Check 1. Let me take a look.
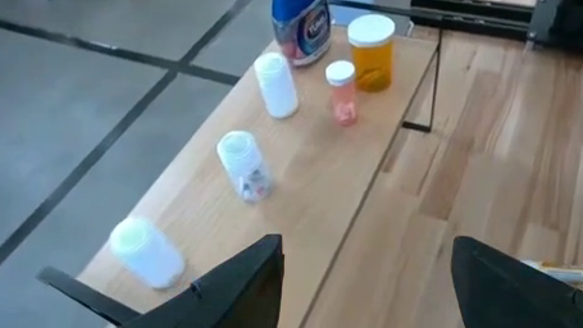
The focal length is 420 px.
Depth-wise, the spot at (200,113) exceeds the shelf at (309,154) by 156.4 cm.
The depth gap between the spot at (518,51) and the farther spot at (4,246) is 107.7 cm.
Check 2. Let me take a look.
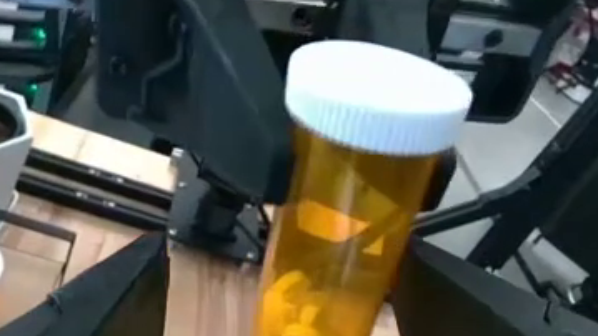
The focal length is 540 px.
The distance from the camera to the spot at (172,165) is 82.2 cm.
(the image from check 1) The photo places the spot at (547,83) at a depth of 58.8 cm.
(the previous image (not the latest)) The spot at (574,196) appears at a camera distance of 46.7 cm.
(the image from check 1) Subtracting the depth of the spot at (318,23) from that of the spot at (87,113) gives 166.8 cm.
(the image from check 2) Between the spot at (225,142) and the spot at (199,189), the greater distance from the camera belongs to the spot at (199,189).
